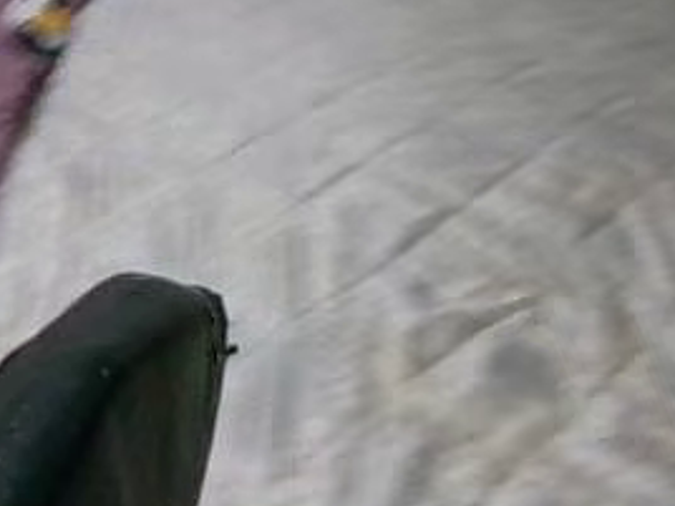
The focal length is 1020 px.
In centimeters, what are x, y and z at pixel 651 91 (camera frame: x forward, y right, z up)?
(88.3, 27.8, 14.3)

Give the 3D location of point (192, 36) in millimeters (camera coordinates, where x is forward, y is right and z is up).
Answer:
(992, -133, 204)

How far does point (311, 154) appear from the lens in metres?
0.822

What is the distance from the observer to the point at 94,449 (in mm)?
74

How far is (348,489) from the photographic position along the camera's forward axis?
55.7cm

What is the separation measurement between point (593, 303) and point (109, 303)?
609 millimetres

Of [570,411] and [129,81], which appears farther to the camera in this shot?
[129,81]

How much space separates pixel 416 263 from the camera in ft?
2.327

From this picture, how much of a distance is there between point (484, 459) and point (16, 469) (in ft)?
1.705

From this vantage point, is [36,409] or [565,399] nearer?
[36,409]

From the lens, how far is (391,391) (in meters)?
0.614

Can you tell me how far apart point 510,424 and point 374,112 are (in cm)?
36.5

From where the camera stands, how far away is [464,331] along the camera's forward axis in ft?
2.136

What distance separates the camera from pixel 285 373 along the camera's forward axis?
24.85 inches

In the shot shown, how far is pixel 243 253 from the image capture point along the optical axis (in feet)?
2.382

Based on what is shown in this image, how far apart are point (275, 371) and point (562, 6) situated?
572 mm

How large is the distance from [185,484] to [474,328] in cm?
56.6

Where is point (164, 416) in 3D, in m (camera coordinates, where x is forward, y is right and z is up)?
(0.088, -0.014, -0.014)

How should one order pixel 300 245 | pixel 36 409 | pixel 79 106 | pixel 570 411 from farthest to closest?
pixel 79 106 → pixel 300 245 → pixel 570 411 → pixel 36 409

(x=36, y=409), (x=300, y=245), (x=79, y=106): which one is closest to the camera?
(x=36, y=409)

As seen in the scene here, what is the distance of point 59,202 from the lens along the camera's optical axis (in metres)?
0.787

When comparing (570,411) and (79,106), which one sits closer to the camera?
(570,411)

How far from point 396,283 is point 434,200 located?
99 mm
